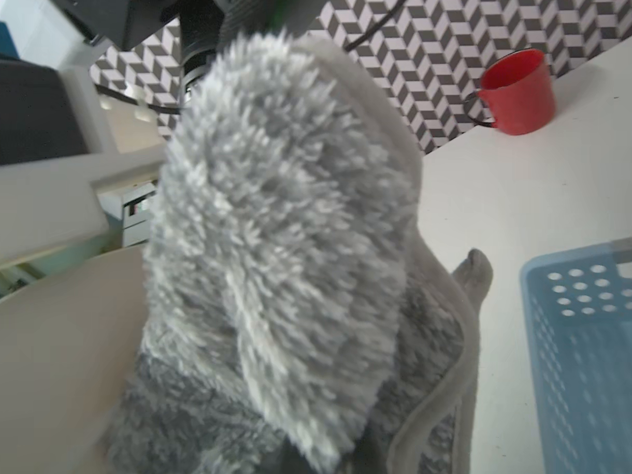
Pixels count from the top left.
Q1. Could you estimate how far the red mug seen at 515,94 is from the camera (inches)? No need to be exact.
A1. approximately 19in

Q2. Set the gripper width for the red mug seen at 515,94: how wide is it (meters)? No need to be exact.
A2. approximately 0.14m

